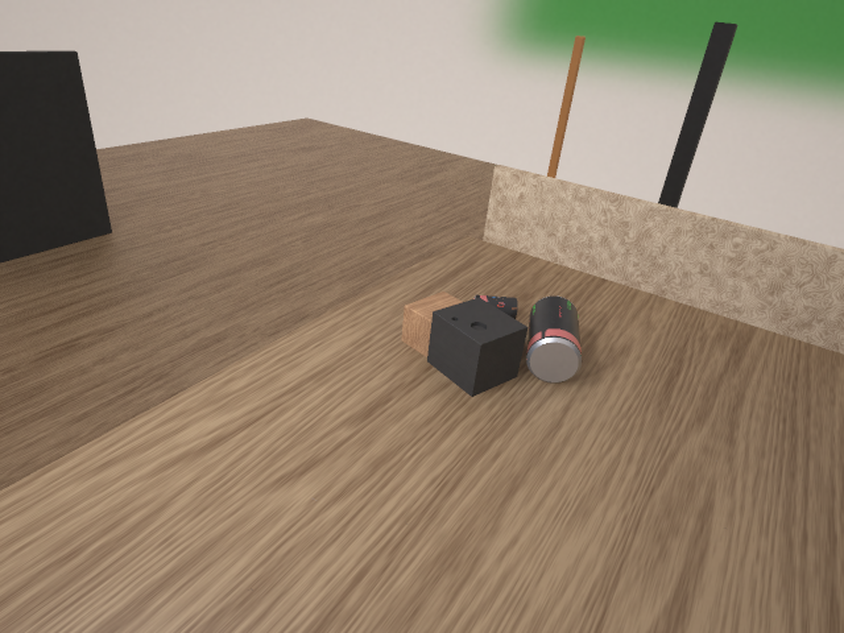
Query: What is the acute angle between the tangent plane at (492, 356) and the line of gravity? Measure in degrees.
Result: 0 deg
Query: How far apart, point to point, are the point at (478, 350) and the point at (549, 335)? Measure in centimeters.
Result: 10.2 cm
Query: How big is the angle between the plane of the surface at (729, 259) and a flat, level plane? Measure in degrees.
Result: 90 deg
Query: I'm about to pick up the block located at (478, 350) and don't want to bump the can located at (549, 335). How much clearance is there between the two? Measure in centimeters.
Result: 0.6 cm
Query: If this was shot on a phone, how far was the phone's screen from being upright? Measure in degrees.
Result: 30 deg
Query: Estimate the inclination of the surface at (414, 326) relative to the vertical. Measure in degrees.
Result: 0 deg
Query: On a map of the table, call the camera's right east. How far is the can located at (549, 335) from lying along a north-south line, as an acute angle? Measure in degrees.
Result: 9 deg
